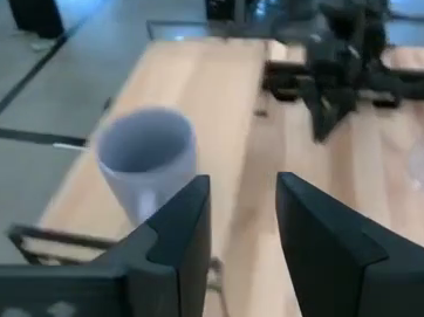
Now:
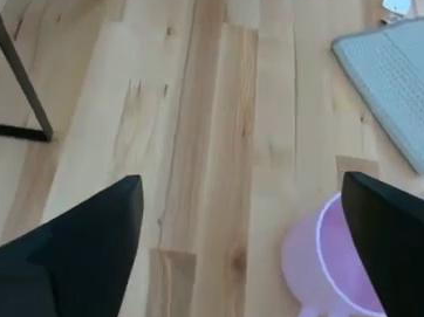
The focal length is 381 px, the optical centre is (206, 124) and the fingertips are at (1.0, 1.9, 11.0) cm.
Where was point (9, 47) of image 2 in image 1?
[222, 289]
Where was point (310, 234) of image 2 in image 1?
out of view
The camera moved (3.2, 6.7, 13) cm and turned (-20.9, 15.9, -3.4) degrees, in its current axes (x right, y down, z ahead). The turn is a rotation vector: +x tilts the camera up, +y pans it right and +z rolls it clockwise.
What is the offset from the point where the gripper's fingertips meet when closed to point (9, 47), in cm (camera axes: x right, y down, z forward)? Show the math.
Same point in image 1: (222, 289)
Lens distortion: small
With the camera's turn undone = (222, 289) rotated by (20.9, -15.9, 3.4) degrees = (111, 140)
Shift in x = 111 − 9 = 102 px
Pixels from centre = 111 − 206 = -95 px
Depth = (focal length × move right − pixels from centre × move ahead) ÷ shift = (381 × 3.2 − (-95) × 13) ÷ 102 = (1219.2 − (-1235)) ÷ 102 = 2454.2 ÷ 102 = 24.1 cm
Right of the camera = (x − centre x) × depth ÷ focal length = (9 − 206) × 24.1 ÷ 381 = -12.5 cm
Down from the camera = (y − centre y) × depth ÷ focal length = (47 − 124) × 24.1 ÷ 381 = -4.9 cm
From the fingertips = (right, down, depth) − fingertips = (-12.5, -4.9, 24.1) − (1.0, 1.9, 11.0) = (-13.5, -6.8, 13.1) cm
Is that point where the fingertips would close? no
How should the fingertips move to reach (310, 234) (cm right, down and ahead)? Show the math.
Same point in image 1: out of view, so can't triangulate
Estimated depth ≈ 26.5 cm
Right of the camera = (x − centre x) × depth ÷ focal length = (310 − 206) × 26.5 ÷ 381 = 7.2 cm
Down from the camera = (y − centre y) × depth ÷ focal length = (234 − 124) × 26.5 ÷ 381 = 7.7 cm
From the fingertips = (right, down, depth) − fingertips = (7.2, 7.7, 26.5) − (1.0, 1.9, 11.0) = (6.2, 5.8, 15.5) cm
Is that point where the fingertips would close? no
